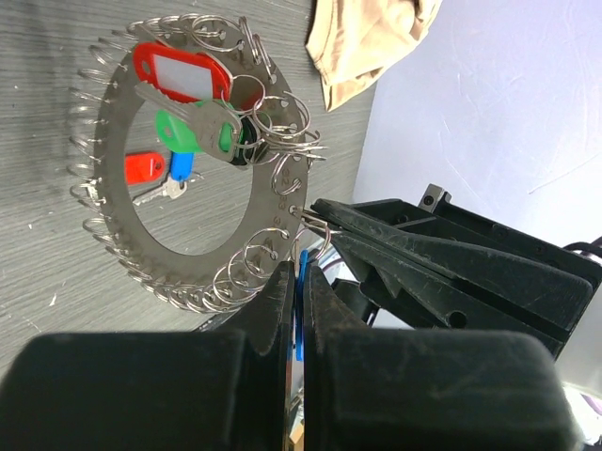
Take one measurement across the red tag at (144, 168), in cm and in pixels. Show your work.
True size ≈ 2.1 cm
Edge pixels: (142, 153), (146, 181)
Apparent size = √((146 − 142)² + (181 − 153)²) = 28 px
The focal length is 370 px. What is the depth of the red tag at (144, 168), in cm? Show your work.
Depth = focal length × true size / apparent size = 370 × 2.1 / 28 = 27.8 cm
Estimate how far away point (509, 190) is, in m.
0.673
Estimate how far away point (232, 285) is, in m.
0.169
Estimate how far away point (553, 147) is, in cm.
62.1
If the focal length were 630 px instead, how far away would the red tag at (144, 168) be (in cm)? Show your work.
Depth = focal length × true size / apparent size = 630 × 2.1 / 28 = 47.2 cm
